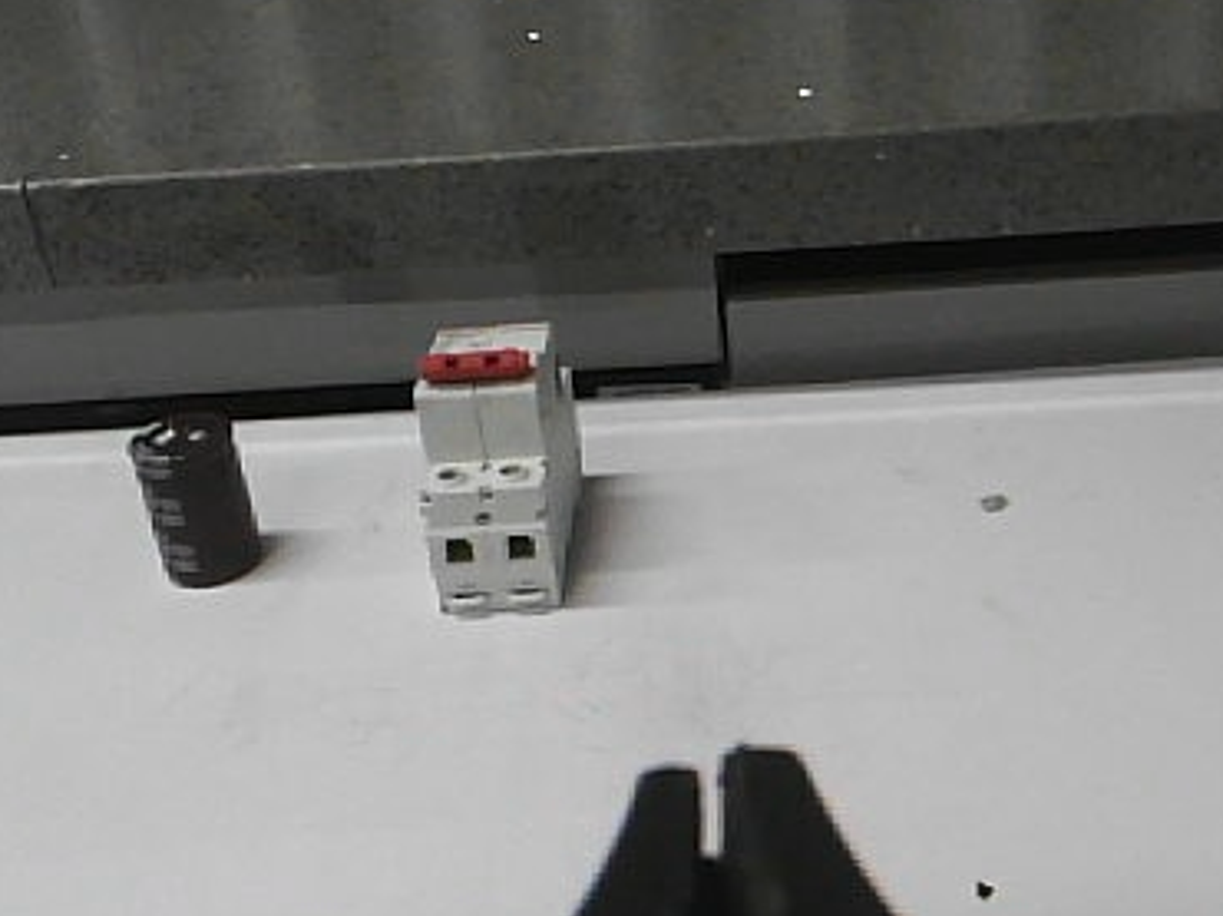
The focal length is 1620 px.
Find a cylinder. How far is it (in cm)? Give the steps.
Position in the image: (183, 461)
Endpoints: (174, 419), (222, 584)
Span in the image = sqrt((222 - 174)^2 + (584 - 419)^2) = 172 px
True span: about 5.3 cm
Depth = focal length * true span / span in the image = 1620 * 5.3 / 172 = 49.9 cm
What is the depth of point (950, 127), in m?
0.542
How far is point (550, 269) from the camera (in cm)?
58.9
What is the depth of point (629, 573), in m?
0.494
